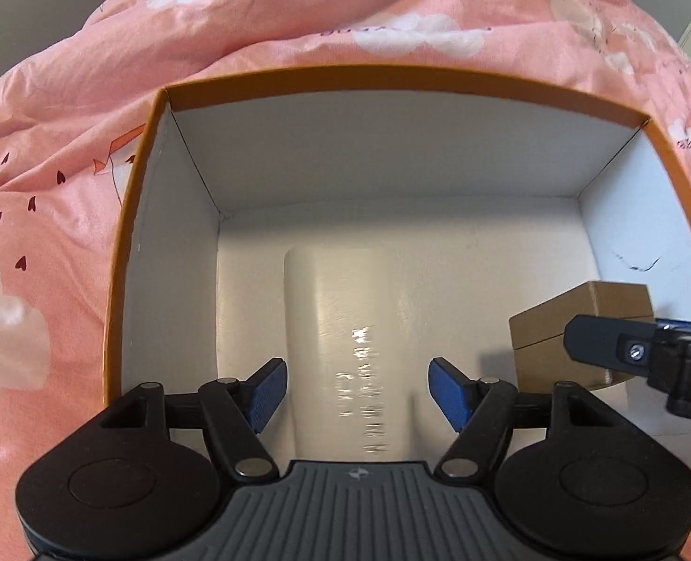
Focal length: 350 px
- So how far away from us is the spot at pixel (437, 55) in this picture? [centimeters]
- 26.1 cm.
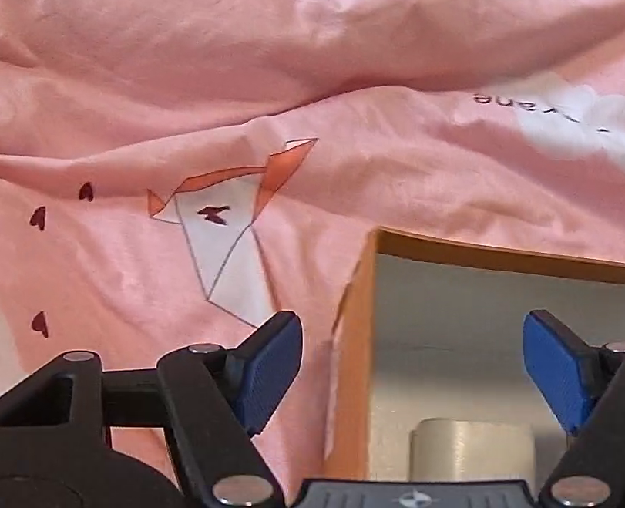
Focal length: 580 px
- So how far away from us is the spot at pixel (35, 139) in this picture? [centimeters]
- 32.1 cm.
